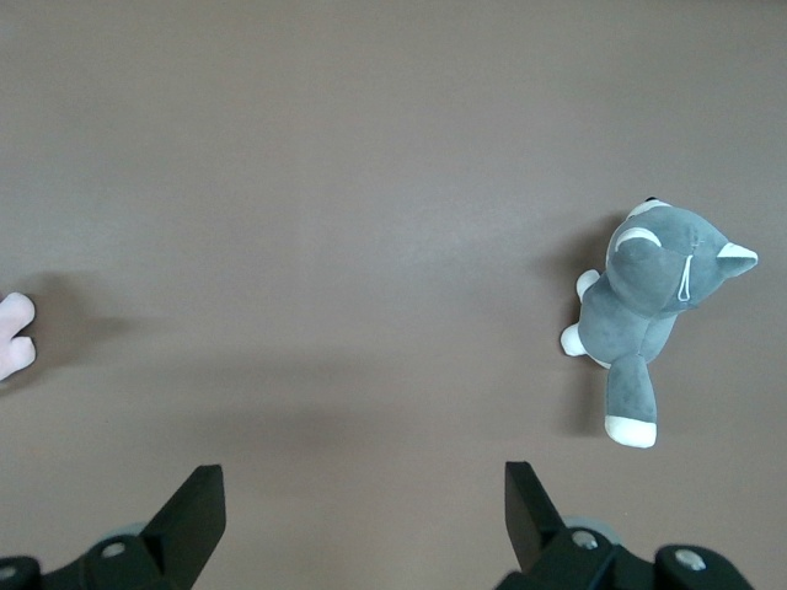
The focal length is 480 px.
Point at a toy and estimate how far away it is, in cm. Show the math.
Pixel: (17, 310)
Opposite edges: (17, 293), (17, 370)
Apparent size = 370 - 293 = 77 px
Physical size ≈ 9.5 cm
Depth = focal length · physical size / apparent size = 480 · 9.5 / 77 = 59.2 cm
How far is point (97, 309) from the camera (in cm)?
60.0
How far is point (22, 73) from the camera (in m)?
0.590
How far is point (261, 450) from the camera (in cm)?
61.2
